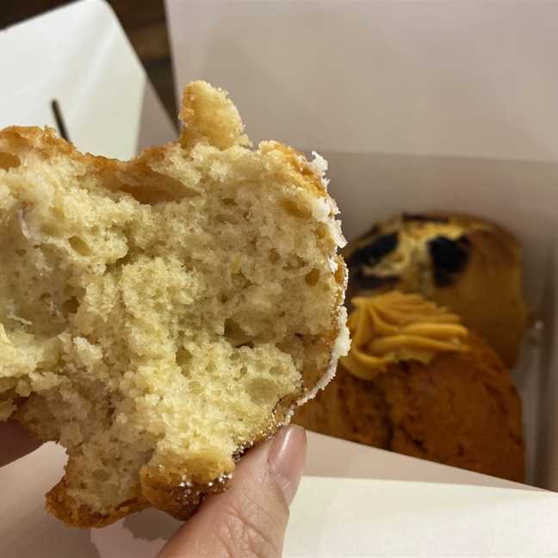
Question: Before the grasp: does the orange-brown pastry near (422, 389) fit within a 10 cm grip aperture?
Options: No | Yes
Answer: Yes

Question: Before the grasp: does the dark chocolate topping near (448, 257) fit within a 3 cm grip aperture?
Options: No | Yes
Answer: Yes

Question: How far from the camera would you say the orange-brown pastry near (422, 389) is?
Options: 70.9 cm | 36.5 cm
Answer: 36.5 cm

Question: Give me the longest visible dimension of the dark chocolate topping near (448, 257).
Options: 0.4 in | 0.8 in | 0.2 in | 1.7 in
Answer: 0.8 in

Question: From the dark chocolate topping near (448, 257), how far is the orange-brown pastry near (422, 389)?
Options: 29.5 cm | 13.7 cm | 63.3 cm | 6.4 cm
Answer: 6.4 cm

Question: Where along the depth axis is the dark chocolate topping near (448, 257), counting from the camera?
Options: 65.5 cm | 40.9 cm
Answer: 40.9 cm

